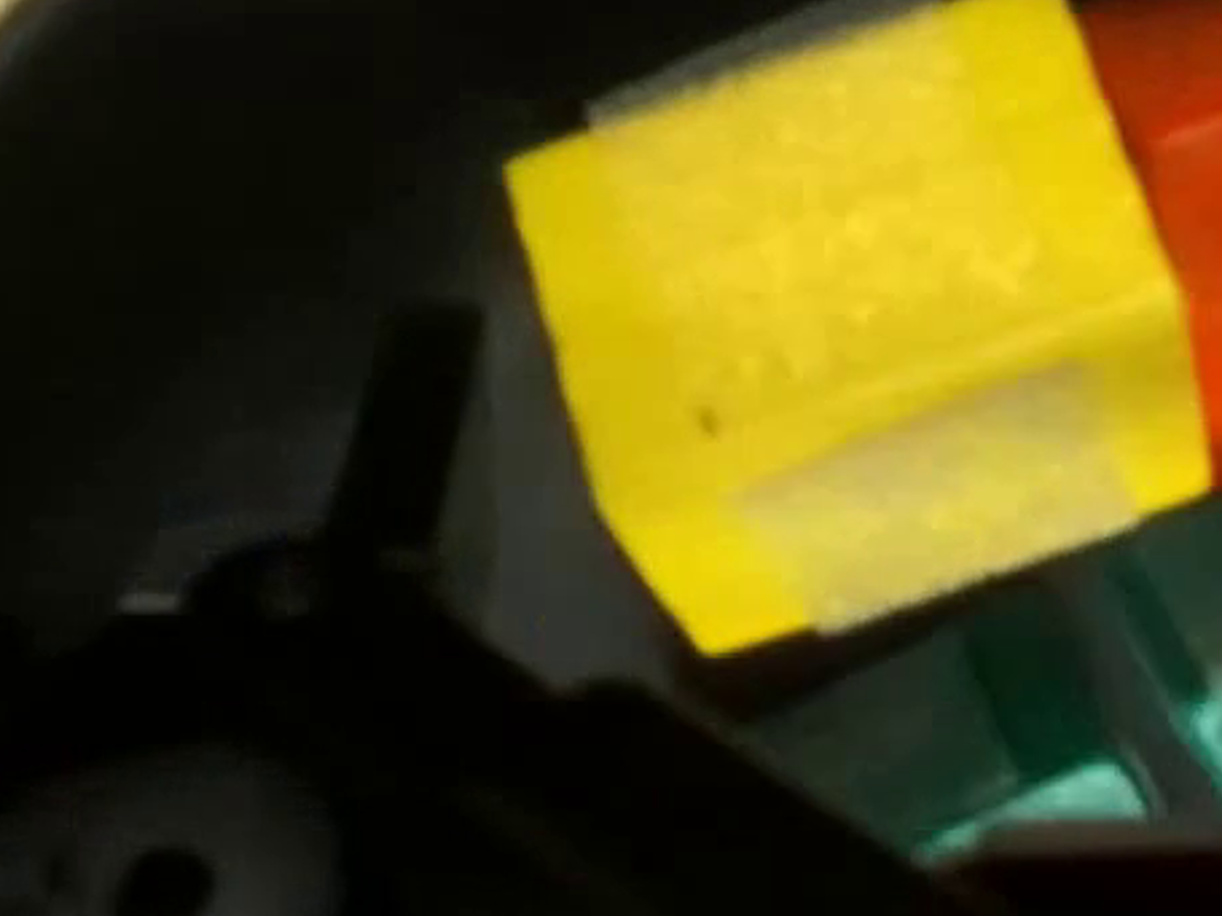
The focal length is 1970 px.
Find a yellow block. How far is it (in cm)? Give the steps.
Position in the image: (841, 243)
Opposite edges: (574, 420), (1150, 228)
Size in pixels = sqrt((1150 - 574)**2 + (420 - 228)**2) = 607 px
Actual size ~ 4.2 cm
Depth = focal length * actual size / size in pixels = 1970 * 4.2 / 607 = 13.6 cm
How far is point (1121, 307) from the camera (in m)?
0.131
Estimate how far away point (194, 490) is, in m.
0.166
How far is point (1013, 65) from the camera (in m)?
0.138
